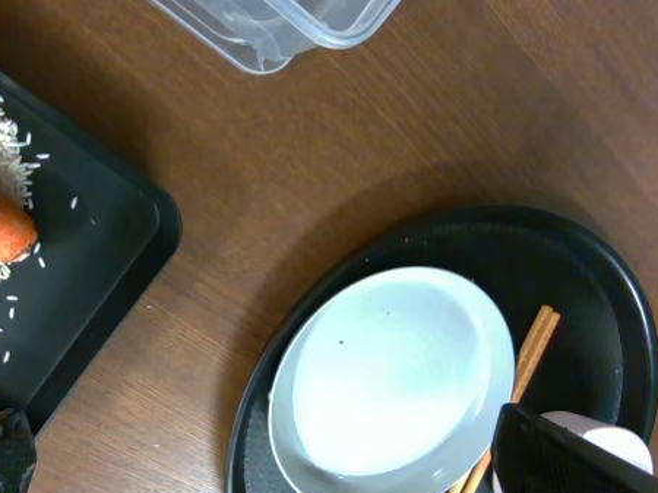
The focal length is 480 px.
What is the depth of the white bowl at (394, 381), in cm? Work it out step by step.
Physical size ≈ 18.9 cm
Edge pixels: (289, 483), (491, 301)
Apparent size = √((491 − 289)² + (483 − 301)²) = 272 px
Distance from the camera = focal length × physical size ÷ apparent size = 480 × 18.9 ÷ 272 = 33.4 cm
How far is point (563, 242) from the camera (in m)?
0.350
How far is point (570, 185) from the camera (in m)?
0.353
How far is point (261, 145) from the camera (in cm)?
28.9
